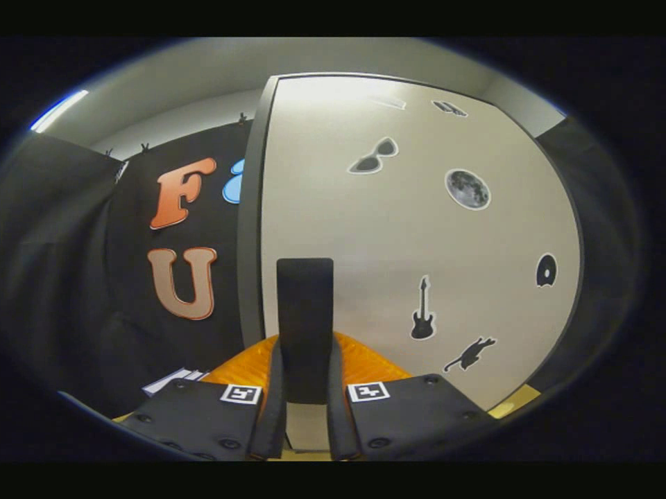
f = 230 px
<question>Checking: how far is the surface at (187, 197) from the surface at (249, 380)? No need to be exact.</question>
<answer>It comes to 89 centimeters.</answer>
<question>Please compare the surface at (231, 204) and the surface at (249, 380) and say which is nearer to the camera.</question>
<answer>The surface at (249, 380) is nearer.</answer>
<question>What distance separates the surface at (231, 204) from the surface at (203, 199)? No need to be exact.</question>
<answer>About 13 centimeters.</answer>
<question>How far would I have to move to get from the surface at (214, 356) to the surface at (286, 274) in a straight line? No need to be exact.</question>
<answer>Best guess: 80 centimeters.</answer>
